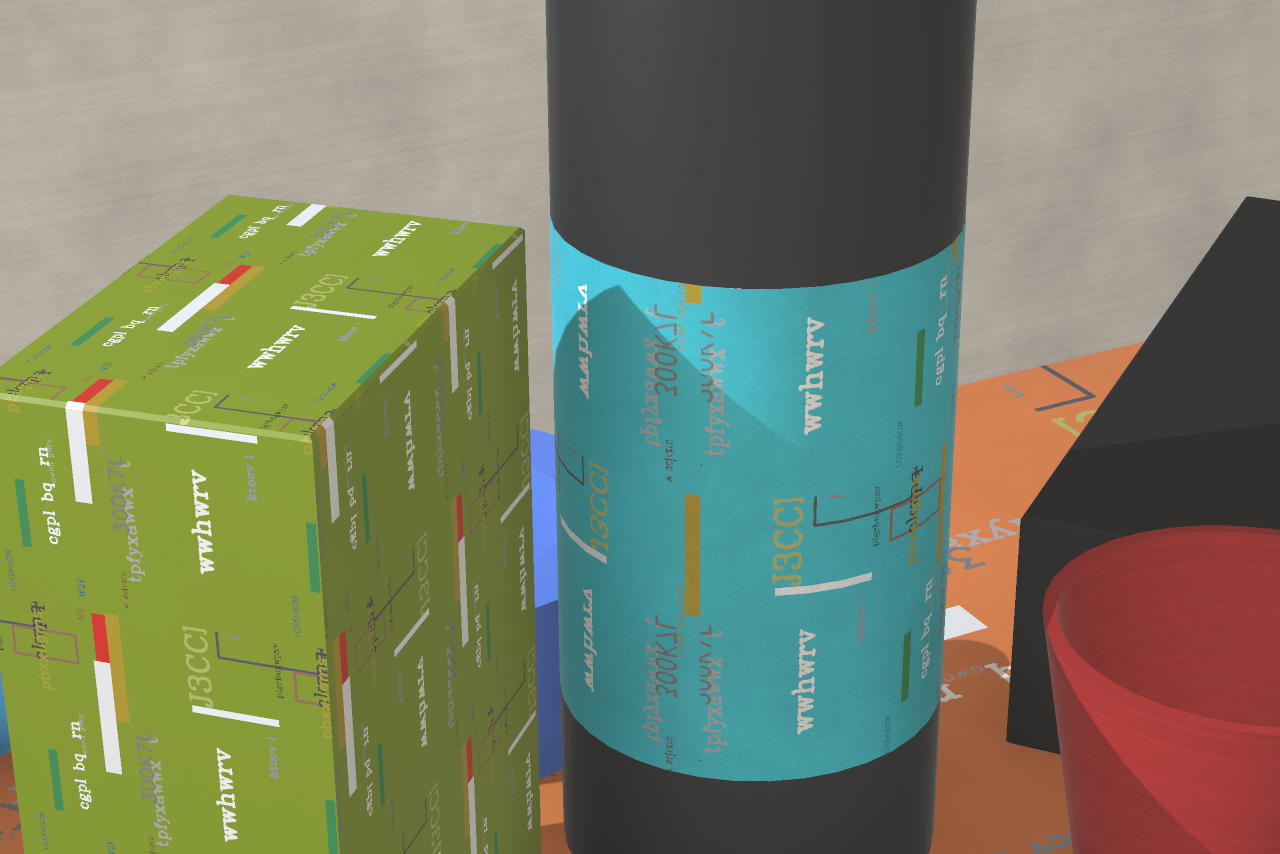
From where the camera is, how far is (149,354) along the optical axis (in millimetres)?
453

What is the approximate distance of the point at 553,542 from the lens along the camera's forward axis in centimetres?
67.8

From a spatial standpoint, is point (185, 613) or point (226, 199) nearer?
point (185, 613)

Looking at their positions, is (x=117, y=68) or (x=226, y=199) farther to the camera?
(x=117, y=68)

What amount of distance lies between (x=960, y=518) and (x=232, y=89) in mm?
386

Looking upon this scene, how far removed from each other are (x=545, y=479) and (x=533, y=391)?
447 mm

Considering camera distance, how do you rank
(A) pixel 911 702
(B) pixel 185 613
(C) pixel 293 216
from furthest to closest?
(A) pixel 911 702
(C) pixel 293 216
(B) pixel 185 613

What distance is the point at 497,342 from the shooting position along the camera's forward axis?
0.502 m

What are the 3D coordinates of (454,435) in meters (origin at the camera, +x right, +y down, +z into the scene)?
(-0.035, 0.002, 0.485)

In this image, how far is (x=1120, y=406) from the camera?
67.1 cm

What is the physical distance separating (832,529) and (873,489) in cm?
1.2

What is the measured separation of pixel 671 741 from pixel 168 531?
155 mm

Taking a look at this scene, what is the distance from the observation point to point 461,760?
1.682 feet

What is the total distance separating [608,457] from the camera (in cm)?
53.8

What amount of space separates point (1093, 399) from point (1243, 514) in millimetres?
214

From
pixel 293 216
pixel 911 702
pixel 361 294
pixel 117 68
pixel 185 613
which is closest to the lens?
pixel 185 613

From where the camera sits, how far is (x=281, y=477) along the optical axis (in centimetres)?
42.6

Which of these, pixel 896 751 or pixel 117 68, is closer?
pixel 896 751

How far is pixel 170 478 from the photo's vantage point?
434mm

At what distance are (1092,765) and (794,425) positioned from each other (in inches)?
3.77

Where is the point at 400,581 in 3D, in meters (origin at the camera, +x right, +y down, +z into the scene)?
(-0.044, 0.028, 0.468)

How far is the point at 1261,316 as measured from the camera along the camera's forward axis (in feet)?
2.376

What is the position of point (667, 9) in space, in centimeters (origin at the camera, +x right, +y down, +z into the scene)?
(0.5, -7.9, 48.7)
